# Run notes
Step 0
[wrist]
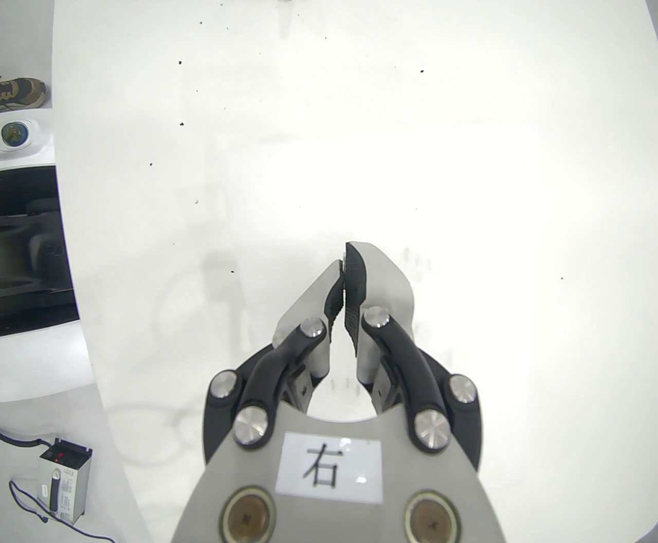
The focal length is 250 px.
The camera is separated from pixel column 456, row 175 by 0.182 m.
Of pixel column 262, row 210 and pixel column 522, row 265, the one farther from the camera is pixel column 522, row 265.
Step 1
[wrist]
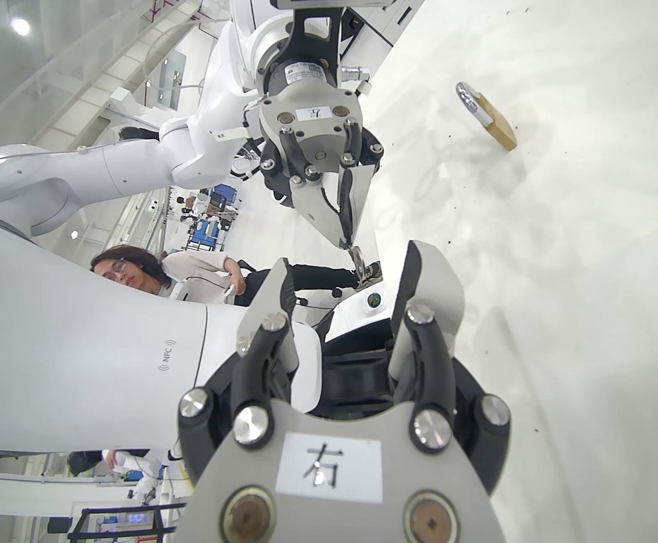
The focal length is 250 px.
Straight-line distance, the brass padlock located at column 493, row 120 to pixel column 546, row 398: 0.193 m.
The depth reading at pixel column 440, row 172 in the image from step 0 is 0.180 m.
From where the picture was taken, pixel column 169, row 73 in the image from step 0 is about 0.157 m away.
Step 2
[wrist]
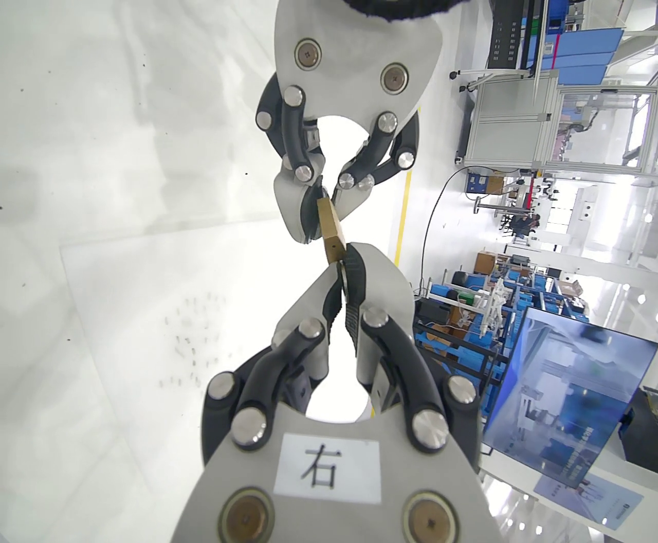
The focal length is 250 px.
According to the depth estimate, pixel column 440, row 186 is 2.798 m from the camera.
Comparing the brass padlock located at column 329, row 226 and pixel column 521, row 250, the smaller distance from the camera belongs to the brass padlock located at column 329, row 226.
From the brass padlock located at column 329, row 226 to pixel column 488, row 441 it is 2.897 m.
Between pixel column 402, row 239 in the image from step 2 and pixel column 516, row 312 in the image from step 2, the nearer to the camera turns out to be pixel column 402, row 239 in the image from step 2.
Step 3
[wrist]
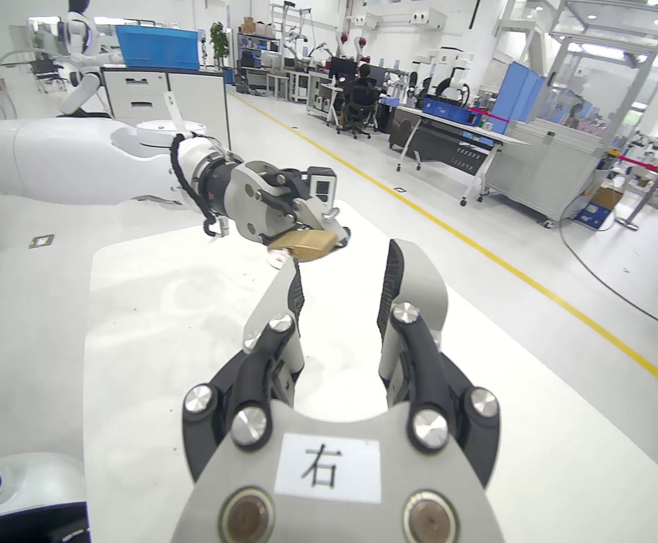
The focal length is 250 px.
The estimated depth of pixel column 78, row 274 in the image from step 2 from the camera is 0.167 m.
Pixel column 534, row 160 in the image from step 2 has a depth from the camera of 2.549 m.
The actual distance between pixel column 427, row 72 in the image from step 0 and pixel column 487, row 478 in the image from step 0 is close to 0.329 m.
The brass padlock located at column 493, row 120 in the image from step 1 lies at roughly 0.180 m from the camera.
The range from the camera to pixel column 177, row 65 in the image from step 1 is 4.457 m.
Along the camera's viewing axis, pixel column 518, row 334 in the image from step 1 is 0.162 m out.
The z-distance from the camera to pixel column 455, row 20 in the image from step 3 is 5.474 m.
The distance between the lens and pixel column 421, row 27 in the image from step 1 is 0.354 m.
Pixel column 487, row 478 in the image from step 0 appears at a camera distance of 0.191 m.
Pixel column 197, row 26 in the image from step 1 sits 4.215 m from the camera.
